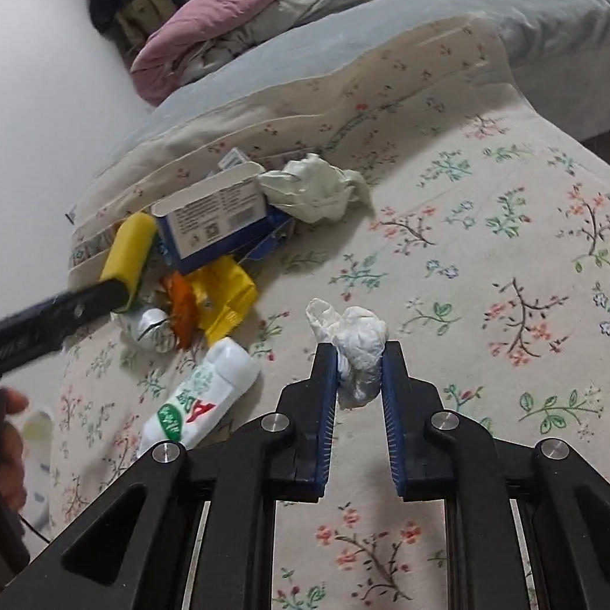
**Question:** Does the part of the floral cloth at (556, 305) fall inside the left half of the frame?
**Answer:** no

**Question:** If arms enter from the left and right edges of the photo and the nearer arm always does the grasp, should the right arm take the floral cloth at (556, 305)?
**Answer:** yes

